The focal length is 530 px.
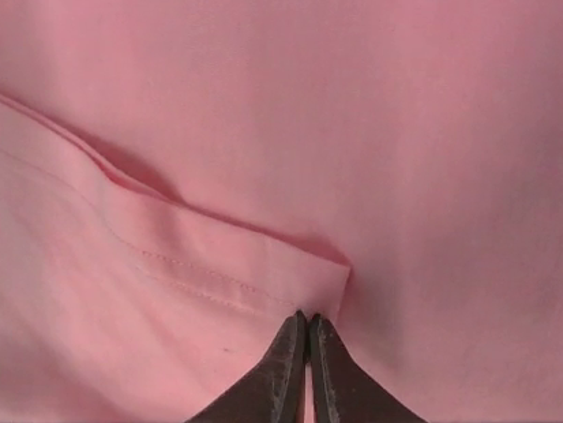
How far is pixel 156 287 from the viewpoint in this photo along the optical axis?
6.98 inches

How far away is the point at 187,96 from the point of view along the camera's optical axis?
6.10 inches

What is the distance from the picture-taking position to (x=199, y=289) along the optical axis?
16.8 centimetres

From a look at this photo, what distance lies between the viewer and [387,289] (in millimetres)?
139

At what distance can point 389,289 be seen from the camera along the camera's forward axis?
0.454 ft

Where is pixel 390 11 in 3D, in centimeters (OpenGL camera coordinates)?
(2.4, 4.4, -12.1)

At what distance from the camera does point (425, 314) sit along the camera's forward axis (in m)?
0.14

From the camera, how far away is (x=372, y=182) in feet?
0.44

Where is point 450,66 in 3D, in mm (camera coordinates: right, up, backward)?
(37, 32, -117)

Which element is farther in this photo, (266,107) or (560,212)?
(266,107)

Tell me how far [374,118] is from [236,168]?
0.143ft

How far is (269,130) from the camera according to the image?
14.4 cm

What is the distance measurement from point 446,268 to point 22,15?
15.3 cm

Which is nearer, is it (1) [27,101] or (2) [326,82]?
(2) [326,82]

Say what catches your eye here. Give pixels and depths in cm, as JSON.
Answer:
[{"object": "pink shirt", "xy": [154, 240], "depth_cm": 16.8}]

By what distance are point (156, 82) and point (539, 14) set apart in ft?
0.34

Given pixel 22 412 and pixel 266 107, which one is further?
pixel 22 412

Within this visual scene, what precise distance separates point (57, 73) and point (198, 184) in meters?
0.06
